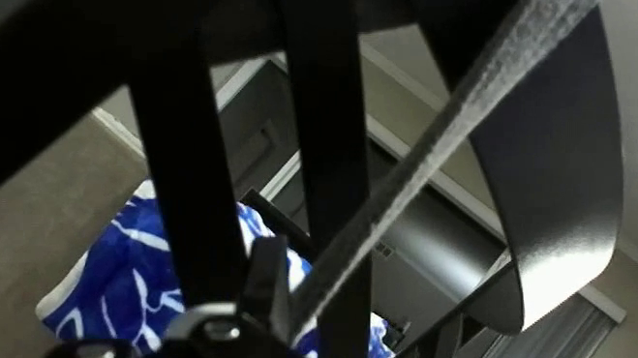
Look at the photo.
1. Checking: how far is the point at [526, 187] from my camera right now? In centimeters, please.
23.0 centimeters.
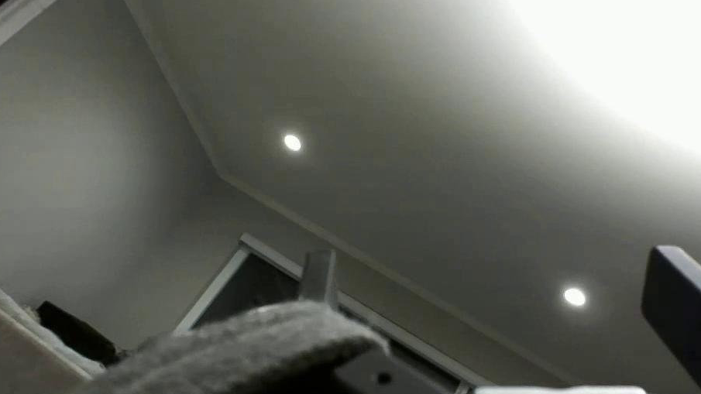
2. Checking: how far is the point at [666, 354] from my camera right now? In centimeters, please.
337.5 centimeters.
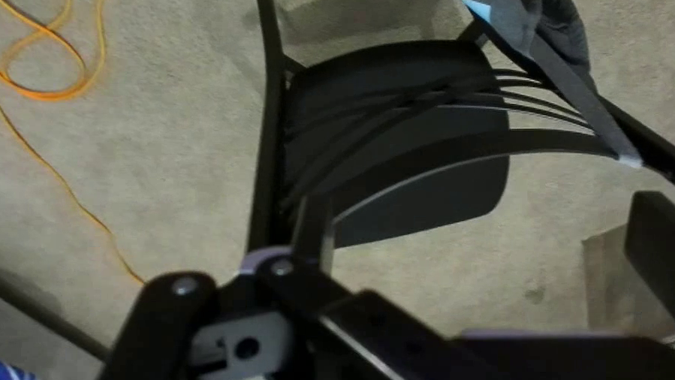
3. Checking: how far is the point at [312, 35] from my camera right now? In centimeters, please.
135.3 centimeters.
